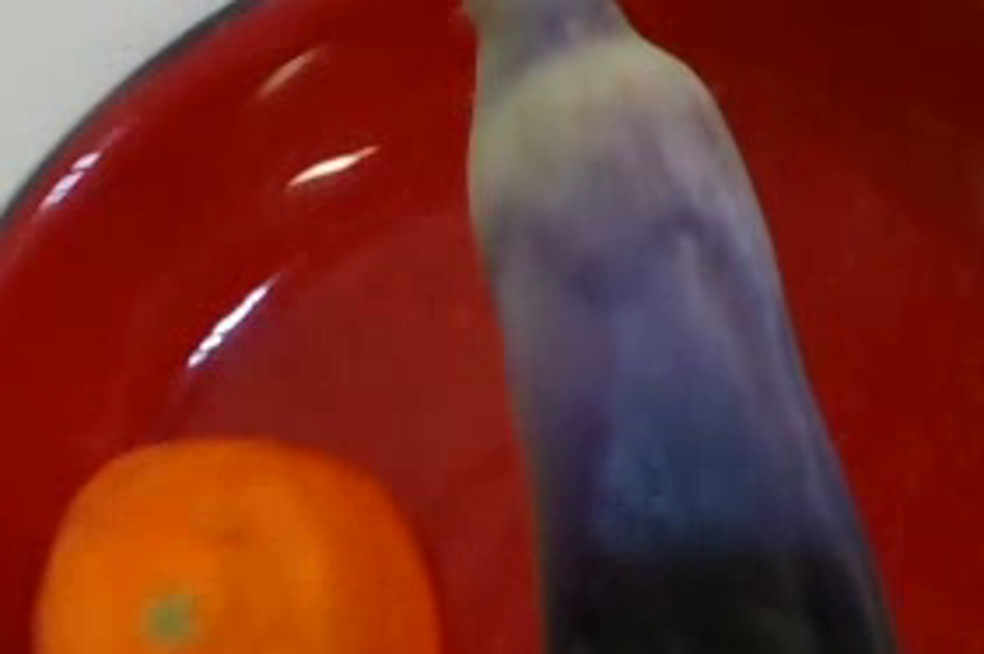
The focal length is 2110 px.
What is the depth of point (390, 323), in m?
0.37
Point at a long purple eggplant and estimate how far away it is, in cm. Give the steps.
Location: (723, 652)
Endpoints: (541, 561), (852, 509)
Size in the image = √((852 − 541)² + (561 − 509)²) = 315 px
Real size ≈ 2.3 cm
Depth = focal length × real size / size in the image = 2110 × 2.3 / 315 = 15.4 cm
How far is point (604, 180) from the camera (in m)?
0.16
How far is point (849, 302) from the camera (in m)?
0.35
